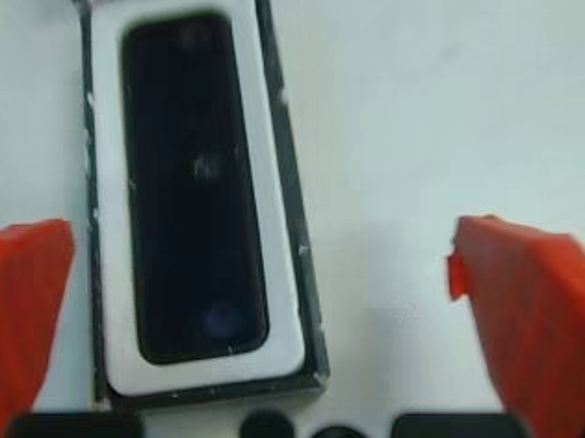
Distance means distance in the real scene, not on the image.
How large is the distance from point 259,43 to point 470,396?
0.098 m

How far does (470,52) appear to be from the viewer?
16.6 cm

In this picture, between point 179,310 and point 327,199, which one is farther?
point 327,199

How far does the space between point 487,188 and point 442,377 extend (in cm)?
5.1

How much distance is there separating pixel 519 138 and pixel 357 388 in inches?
3.15

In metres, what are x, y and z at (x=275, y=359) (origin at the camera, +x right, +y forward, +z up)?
(-0.003, 0.111, -0.029)

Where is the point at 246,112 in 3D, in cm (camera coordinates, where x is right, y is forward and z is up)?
(-1.1, 13.3, 2.5)

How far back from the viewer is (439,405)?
0.421ft

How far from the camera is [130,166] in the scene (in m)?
0.129

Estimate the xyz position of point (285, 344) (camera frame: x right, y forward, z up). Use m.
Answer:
(-0.002, 0.112, -0.026)

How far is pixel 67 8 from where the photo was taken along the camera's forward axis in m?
0.174

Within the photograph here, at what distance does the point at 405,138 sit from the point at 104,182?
8.0 centimetres

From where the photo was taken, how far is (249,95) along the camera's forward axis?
135 millimetres

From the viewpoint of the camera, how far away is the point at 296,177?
12.6 cm

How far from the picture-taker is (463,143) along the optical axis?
0.508 ft

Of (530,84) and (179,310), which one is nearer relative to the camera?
(179,310)

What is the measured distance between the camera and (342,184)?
0.151 m

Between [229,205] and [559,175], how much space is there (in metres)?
0.088

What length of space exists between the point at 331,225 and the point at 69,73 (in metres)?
0.090

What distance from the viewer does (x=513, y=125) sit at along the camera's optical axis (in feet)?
0.514
